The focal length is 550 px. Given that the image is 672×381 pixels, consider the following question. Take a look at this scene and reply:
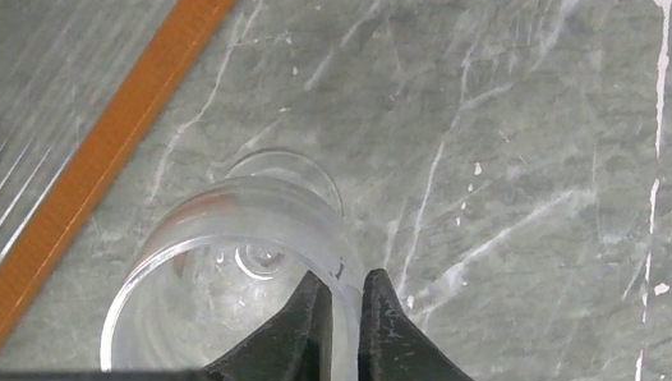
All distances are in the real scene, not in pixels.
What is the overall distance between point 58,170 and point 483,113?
0.227 m

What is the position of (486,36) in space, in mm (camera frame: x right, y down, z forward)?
(79, -81, 287)

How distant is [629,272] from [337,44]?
0.205 meters

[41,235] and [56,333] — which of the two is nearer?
[41,235]

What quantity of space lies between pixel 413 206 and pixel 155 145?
0.141 metres

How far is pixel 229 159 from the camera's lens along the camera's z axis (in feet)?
0.985

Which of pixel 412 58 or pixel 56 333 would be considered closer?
pixel 412 58

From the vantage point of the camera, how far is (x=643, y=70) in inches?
11.24

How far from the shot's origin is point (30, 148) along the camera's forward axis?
301 millimetres

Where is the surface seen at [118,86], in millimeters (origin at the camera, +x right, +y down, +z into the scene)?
(-112, -54, 295)

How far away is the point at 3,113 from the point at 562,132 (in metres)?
0.295

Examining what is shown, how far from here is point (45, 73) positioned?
11.64 inches

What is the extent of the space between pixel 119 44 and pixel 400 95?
147 mm

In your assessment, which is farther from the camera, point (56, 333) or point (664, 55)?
point (56, 333)

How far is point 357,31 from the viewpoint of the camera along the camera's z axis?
289 mm

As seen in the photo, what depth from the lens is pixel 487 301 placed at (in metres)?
0.303

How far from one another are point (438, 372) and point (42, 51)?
28.9 centimetres

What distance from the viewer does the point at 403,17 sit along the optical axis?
28.7cm

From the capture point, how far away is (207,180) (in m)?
0.302

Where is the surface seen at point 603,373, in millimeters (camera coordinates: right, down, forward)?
(156, 107, 306)

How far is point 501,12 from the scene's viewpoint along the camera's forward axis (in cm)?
28.5
